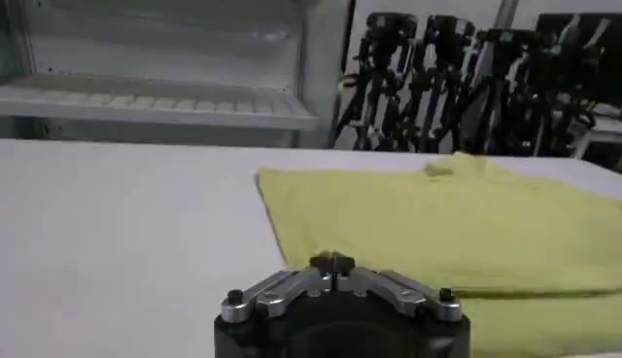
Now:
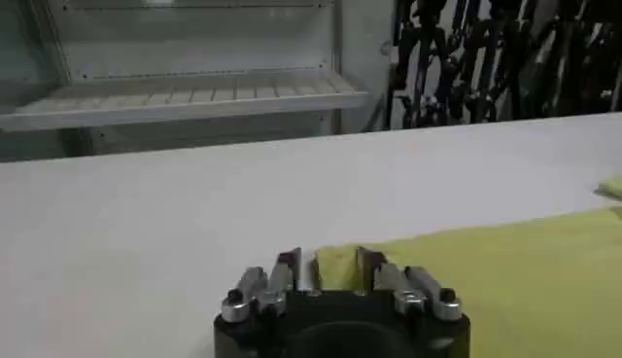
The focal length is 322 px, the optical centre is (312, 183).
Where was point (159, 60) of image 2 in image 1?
[130, 65]
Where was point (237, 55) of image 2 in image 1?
[206, 70]
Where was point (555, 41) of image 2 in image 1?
[490, 94]
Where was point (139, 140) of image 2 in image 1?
[99, 138]
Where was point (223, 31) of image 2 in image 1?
[195, 46]
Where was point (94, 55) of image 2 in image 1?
[64, 51]
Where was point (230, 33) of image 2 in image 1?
[202, 49]
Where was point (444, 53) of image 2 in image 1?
[390, 92]
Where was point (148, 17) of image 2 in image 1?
[123, 24]
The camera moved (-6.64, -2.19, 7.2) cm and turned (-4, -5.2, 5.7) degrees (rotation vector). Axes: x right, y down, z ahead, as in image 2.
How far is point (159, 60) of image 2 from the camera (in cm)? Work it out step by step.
Match in image 1: (130, 65)
Lens distortion: small
Corrected for the turn = (130, 65) rotated by (4, 5.2, -5.7) degrees = (151, 62)
Parallax in x = 151 - 159 = -8 px, too small to triangulate
Depth by eye ≈ 106.5 cm
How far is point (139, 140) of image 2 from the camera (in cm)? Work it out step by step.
Match in image 1: (99, 138)
Lens distortion: small
Corrected for the turn = (99, 138) rotated by (4, 5.2, -5.7) degrees = (133, 137)
Parallax in x = 133 - 139 = -6 px, too small to triangulate
Depth by eye ≈ 114.7 cm
